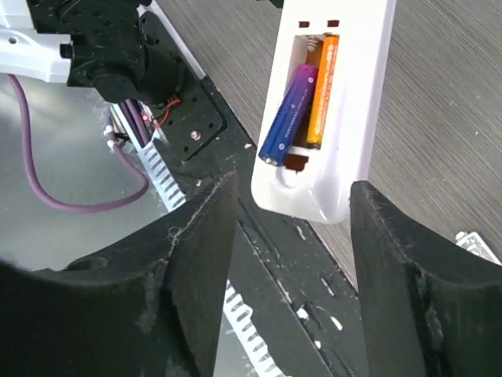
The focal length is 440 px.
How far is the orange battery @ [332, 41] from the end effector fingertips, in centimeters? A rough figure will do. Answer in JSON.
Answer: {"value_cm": 6}
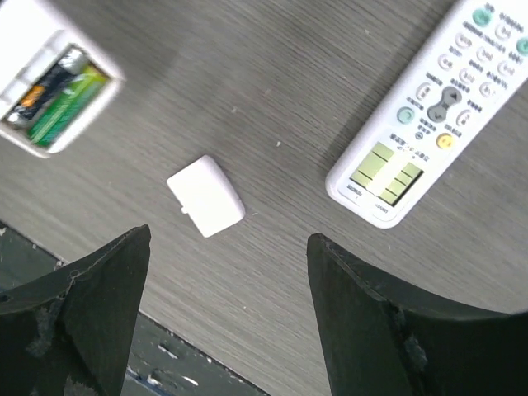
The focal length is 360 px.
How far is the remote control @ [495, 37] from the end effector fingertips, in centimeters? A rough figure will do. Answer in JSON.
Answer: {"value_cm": 16}
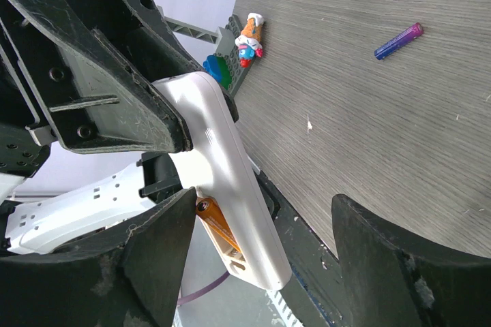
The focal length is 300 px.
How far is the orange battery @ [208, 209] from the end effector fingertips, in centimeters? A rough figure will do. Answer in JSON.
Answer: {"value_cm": 3}
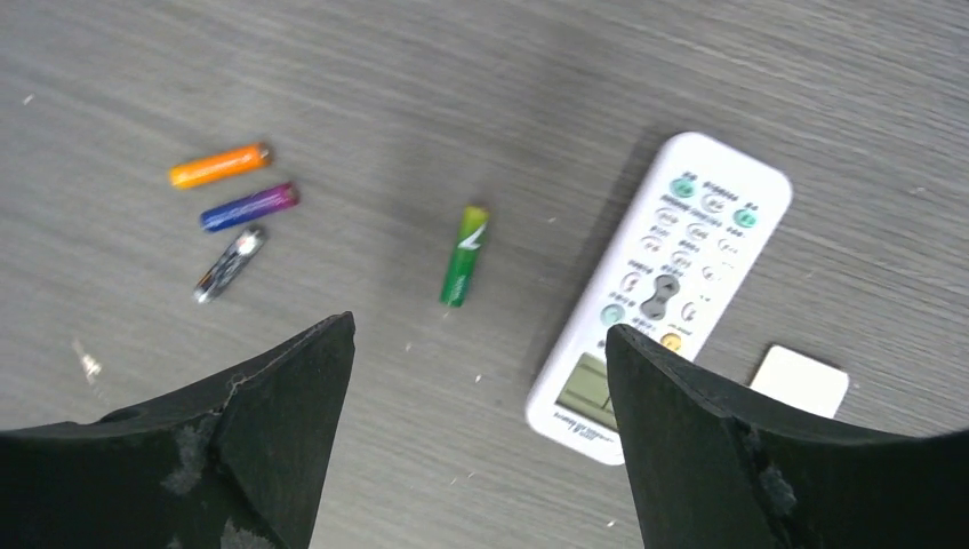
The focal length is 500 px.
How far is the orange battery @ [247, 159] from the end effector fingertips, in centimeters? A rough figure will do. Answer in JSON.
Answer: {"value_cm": 13}
